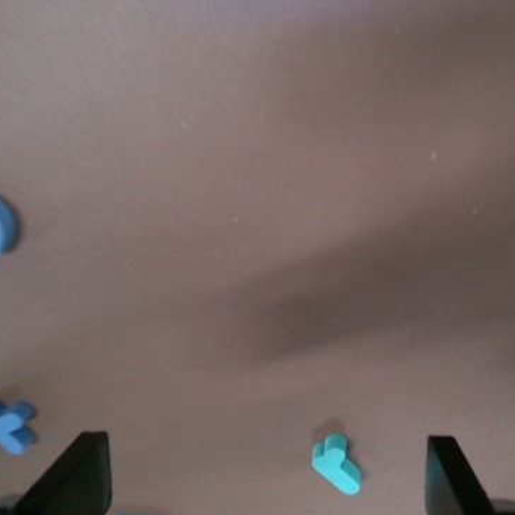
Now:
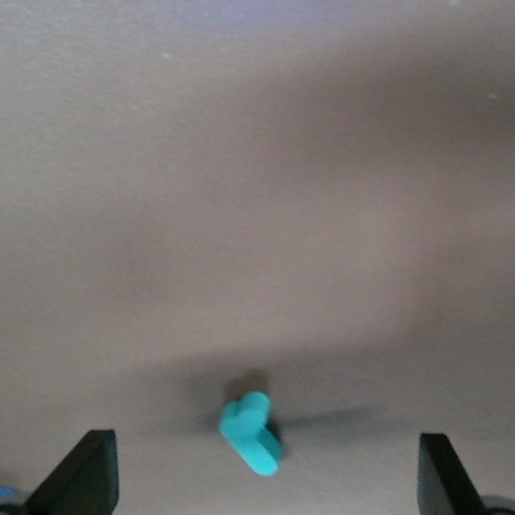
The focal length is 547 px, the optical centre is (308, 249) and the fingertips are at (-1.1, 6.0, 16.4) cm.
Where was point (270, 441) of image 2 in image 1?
[352, 468]
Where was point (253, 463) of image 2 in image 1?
[342, 486]
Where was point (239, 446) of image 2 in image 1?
[329, 476]
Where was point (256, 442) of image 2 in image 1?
[341, 471]
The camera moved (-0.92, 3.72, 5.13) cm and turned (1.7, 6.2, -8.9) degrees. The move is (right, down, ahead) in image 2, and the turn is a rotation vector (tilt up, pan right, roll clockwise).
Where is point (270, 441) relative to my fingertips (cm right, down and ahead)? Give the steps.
Match in image 1: (352, 468)
Lens distortion: small
Corrected for the turn = (352, 468) rotated by (-1.7, -6.2, 8.9) degrees = (257, 487)
Parallax in y = 487 - 441 = 46 px
Pixels from centre = 487 - 249 = 238 px
Depth = (focal length * move down - pixels from centre * move ahead) / parallax = (547 * 3.72 - 238 * 5.13) / 46 = (2034.84 - 1220.94) / 46 = 813.9 / 46 = 17.7 cm
Right of the camera = (x - centre x) * depth / focal length = (270 - 308) * 17.7 / 547 = -1.2 cm
Down from the camera = (y - centre y) * depth / focal length = (441 - 249) * 17.7 / 547 = 6.2 cm
From the fingertips = (right, down, depth) - fingertips = (-1.2, 6.2, 17.7) - (-1.1, 6.0, 16.4) = (-0.1, 0.2, 1.3) cm
Between the fingers? maybe
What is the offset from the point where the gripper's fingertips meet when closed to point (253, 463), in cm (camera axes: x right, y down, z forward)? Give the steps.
Match in image 1: (342, 486)
Lens distortion: small
Corrected for the turn = (342, 486) rotated by (-1.7, -6.2, 8.9) degrees = (244, 504)
Parallax in y = 504 - 463 = 41 px
Pixels from centre = 504 - 249 = 255 px
Depth = (focal length * move down - pixels from centre * move ahead) / parallax = (547 * 3.72 - 255 * 5.13) / 41 = (2034.84 - 1308.15) / 41 = 726.69 / 41 = 17.7 cm
Right of the camera = (x - centre x) * depth / focal length = (253 - 308) * 17.7 / 547 = -1.8 cm
Down from the camera = (y - centre y) * depth / focal length = (463 - 249) * 17.7 / 547 = 6.9 cm
From the fingertips = (right, down, depth) - fingertips = (-1.8, 6.9, 17.7) - (-1.1, 6.0, 16.4) = (-0.7, 0.9, 1.3) cm
Between the fingers? maybe
